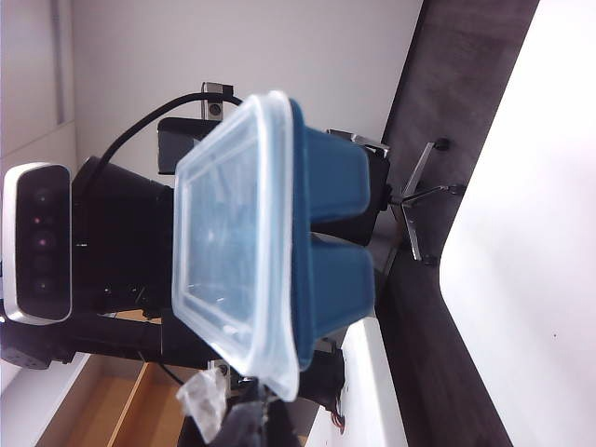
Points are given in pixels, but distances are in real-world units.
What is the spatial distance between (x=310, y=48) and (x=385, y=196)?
1.565m

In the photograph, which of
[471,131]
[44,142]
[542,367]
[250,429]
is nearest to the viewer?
[250,429]

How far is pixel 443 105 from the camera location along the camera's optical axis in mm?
2514

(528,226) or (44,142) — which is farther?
(44,142)

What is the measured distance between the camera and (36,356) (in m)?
0.473

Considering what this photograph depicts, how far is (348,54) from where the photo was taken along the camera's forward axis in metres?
3.253

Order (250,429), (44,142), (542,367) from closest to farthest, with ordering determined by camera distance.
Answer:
(250,429) < (542,367) < (44,142)

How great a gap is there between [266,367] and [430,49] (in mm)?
3238

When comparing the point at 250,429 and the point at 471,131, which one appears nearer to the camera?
the point at 250,429

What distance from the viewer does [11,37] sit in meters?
2.732

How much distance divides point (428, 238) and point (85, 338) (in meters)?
2.084

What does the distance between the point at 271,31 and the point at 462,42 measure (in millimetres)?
1412

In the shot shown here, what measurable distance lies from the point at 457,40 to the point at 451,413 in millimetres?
2015

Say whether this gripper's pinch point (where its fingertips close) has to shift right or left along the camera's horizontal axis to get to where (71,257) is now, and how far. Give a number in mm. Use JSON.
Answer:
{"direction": "left", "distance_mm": 100}

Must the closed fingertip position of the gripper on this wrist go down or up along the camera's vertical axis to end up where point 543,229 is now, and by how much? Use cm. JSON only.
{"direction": "up", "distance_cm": 3.2}

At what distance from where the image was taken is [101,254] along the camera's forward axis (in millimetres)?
220

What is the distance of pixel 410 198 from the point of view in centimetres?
246.8

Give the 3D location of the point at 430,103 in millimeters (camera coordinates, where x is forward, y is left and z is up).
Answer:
(2740, -821, 763)

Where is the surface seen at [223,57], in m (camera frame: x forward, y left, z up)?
(3.217, 0.601, 1.248)

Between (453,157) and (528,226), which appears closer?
(528,226)

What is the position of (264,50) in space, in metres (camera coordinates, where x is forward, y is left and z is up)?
(3.208, 0.297, 1.294)

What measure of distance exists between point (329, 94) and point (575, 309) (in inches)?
128.44

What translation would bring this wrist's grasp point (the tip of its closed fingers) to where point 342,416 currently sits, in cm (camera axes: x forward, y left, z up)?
(40.5, -5.5, -19.2)

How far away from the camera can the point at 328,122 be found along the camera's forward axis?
344.6cm

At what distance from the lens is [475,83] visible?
215.6 cm

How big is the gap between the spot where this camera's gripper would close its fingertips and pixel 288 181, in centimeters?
4.7

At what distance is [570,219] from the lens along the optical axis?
299 millimetres
